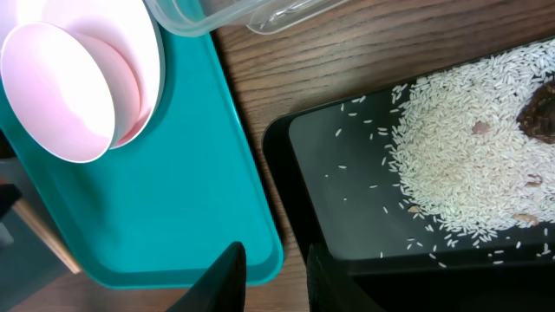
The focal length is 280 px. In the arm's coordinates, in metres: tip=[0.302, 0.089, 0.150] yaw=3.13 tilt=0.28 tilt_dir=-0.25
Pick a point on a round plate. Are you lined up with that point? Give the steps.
Round plate: pixel (116, 22)
Spot straight below the gripper: (326, 133)
Error right in the picture ≈ -0.190 m
Error up in the picture ≈ 0.088 m
Picture right, in the arm's axes = (cos(yaw), sin(yaw)) = (cos(3.13), sin(3.13)) = (-1.000, 0.012)
Picture up, in the arm's axes = (-sin(yaw), cos(yaw)) = (-0.012, -1.000)
Move = error right · picture right + error up · picture up = -0.190 · (-1.000, 0.012) + 0.088 · (-0.012, -1.000) = (0.189, -0.090) m
New position = tip + move = (0.302, 0.089) + (0.189, -0.090) = (0.491, -0.001) m
Distance to move = √(0.189² + (-0.090)²) = 0.209 m
Lined up (within 0.02 m)? 0.209 ≥ 0.02, so no
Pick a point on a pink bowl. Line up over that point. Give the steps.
Pink bowl: pixel (68, 78)
Spot straight below the gripper: (326, 133)
Error right in the picture ≈ -0.263 m
Error up in the picture ≈ 0.038 m
Picture right, in the arm's axes = (cos(yaw), sin(yaw)) = (cos(3.13), sin(3.13)) = (-1.000, 0.012)
Picture up, in the arm's axes = (-sin(yaw), cos(yaw)) = (-0.012, -1.000)
Move = error right · picture right + error up · picture up = -0.263 · (-1.000, 0.012) + 0.038 · (-0.012, -1.000) = (0.263, -0.041) m
New position = tip + move = (0.302, 0.089) + (0.263, -0.041) = (0.565, 0.048) m
Distance to move = √(0.263² + (-0.041)²) = 0.266 m
Already lined up (within 0.02 m)? 0.266 ≥ 0.02, so no
